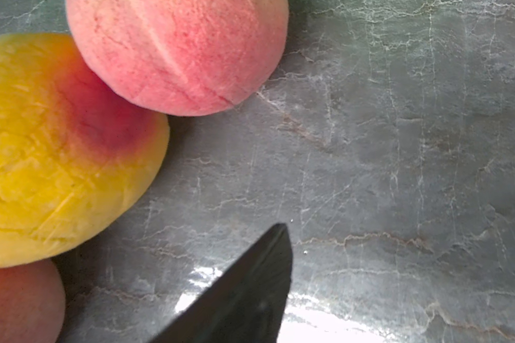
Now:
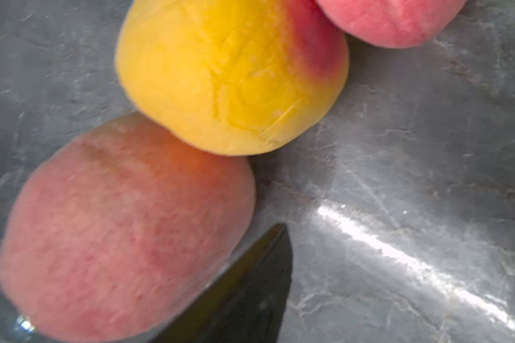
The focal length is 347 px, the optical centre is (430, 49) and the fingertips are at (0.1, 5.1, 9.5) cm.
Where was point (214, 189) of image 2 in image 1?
out of view
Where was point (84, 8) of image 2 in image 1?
out of view
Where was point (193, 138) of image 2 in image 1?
out of view
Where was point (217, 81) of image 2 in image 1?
out of view
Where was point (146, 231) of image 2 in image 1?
out of view
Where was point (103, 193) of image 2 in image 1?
out of view
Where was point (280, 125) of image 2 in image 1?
[60, 218]
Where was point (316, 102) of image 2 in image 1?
[108, 185]
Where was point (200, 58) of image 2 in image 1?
out of view
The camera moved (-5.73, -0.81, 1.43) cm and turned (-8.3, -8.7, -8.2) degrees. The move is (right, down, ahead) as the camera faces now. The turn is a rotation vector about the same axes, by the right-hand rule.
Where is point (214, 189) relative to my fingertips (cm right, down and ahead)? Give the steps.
In image 1: out of view, so can't triangulate
Depth ≈ 13.8 cm
Right of the camera ≈ -8.6 cm
Down from the camera ≈ 5.2 cm
Offset = (right, down, depth) - fingertips = (-8.6, 5.2, 13.8) - (0.1, 5.1, 9.5) = (-8.7, 0.1, 4.3) cm
If I closed now, would that point be between the fingertips? no
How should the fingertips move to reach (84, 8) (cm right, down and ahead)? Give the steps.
In image 1: out of view, so can't triangulate
Depth ≈ 21.9 cm
Right of the camera ≈ -21.9 cm
Down from the camera ≈ -2.4 cm
Offset = (right, down, depth) - fingertips = (-21.9, -2.4, 21.9) - (0.1, 5.1, 9.5) = (-22.0, -7.5, 12.4) cm
If I closed now, would that point be between the fingertips? no
